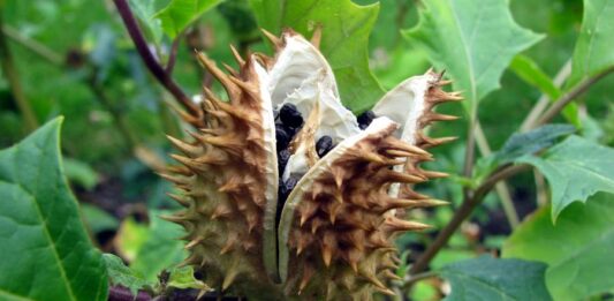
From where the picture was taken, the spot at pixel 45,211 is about 17 cm away.
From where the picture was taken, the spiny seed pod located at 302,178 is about 18 cm away.
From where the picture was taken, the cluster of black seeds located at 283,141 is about 19 cm away.
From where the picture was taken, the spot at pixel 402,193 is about 19 cm away.
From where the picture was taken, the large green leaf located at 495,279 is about 21 cm away.
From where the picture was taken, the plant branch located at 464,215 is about 23 cm away.
